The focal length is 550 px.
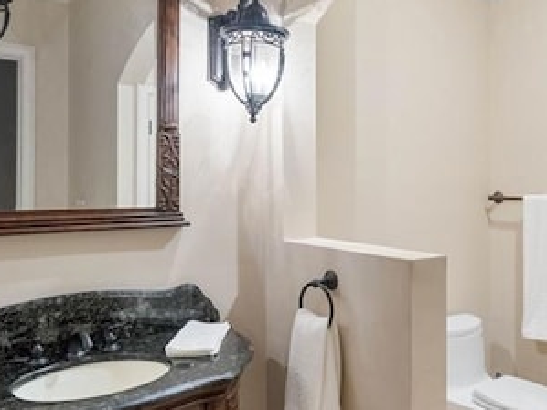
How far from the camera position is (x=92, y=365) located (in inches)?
64.8

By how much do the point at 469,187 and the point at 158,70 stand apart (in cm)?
190

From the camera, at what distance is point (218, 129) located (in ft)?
6.62

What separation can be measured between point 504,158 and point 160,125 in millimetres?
2049

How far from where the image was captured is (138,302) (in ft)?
6.03

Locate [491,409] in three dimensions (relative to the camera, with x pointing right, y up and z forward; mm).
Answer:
(956, -888, 2336)

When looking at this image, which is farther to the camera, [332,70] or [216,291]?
[332,70]

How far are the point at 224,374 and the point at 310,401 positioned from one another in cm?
42

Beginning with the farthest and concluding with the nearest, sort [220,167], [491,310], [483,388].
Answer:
[491,310]
[483,388]
[220,167]

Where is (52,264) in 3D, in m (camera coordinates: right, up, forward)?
(-0.66, -0.18, 1.74)

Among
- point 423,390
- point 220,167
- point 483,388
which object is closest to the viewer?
point 423,390

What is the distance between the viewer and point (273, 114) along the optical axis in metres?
2.06

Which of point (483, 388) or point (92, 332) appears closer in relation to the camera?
point (92, 332)

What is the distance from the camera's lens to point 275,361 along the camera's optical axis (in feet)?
6.95

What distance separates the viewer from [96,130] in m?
1.78

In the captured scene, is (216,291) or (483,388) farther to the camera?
(483,388)

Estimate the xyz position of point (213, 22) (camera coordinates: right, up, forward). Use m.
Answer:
(-0.21, 0.66, 1.97)

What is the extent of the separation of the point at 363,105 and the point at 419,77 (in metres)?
0.43

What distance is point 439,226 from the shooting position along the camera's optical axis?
287 cm

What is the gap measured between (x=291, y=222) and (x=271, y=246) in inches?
5.4

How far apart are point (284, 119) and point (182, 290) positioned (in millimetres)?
711

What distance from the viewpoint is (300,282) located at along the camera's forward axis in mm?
1965

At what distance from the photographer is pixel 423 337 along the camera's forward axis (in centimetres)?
158
